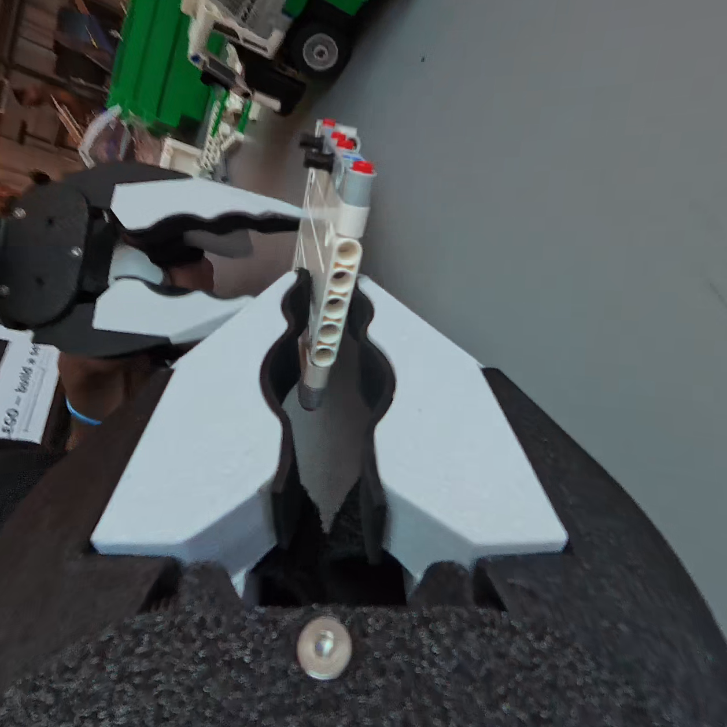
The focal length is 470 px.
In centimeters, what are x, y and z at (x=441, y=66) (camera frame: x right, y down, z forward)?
(2.9, -11.3, 16.9)

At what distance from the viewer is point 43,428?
21.98 inches

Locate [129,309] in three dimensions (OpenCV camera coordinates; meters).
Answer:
(-0.109, -0.026, 0.207)

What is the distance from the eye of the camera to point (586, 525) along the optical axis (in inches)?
2.76

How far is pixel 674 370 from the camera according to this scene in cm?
9.7

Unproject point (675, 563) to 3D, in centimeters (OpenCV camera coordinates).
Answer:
(4.0, 2.6, 6.7)

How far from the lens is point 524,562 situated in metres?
0.066

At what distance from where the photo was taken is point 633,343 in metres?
0.104

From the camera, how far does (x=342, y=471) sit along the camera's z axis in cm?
18.7

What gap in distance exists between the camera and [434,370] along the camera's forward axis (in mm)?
96

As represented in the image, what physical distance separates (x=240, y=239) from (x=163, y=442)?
19.2 cm

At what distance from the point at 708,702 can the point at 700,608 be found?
0.011 metres

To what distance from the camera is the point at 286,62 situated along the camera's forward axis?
24.8cm

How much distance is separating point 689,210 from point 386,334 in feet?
0.218

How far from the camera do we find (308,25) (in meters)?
0.211

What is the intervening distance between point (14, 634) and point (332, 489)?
0.140 meters

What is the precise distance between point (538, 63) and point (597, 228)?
59 mm
